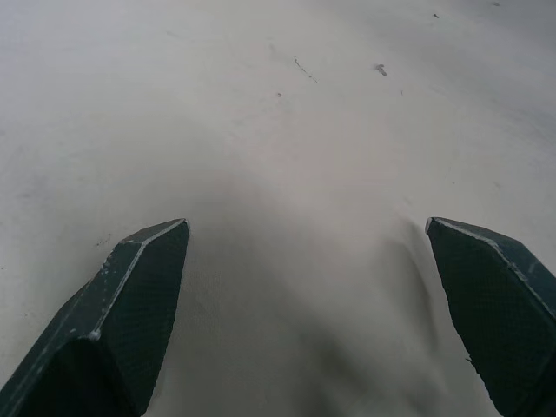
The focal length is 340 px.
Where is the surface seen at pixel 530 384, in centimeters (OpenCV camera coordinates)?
(4.5, 3.1, 6.0)

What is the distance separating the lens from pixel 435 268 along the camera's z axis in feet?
0.354

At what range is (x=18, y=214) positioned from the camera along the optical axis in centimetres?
10.7

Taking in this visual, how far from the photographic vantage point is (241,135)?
0.132m

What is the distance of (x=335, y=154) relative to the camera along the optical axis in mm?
131

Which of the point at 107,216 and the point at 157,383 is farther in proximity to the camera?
the point at 107,216

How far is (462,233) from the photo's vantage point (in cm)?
8.3

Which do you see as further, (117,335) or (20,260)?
(20,260)

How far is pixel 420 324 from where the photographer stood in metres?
0.098

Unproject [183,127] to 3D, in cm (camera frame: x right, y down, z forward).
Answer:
(-3.6, -3.2, 13.2)

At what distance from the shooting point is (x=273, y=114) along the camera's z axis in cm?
14.0

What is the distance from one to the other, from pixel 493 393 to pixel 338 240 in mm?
55

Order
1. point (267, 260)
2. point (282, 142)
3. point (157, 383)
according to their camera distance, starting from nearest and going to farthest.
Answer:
point (157, 383)
point (267, 260)
point (282, 142)

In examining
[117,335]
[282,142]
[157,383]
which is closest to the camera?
[117,335]

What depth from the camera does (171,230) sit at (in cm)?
8.5

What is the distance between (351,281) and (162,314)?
5.5 cm

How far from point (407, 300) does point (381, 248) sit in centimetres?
1.8

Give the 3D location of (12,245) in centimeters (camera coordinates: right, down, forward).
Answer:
(-8.0, 1.1, 10.2)

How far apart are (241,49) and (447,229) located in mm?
123

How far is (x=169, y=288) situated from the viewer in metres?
0.083

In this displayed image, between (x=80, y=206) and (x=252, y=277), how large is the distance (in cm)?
6.1

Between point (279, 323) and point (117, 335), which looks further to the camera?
point (279, 323)

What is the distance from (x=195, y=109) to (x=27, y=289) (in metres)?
0.084
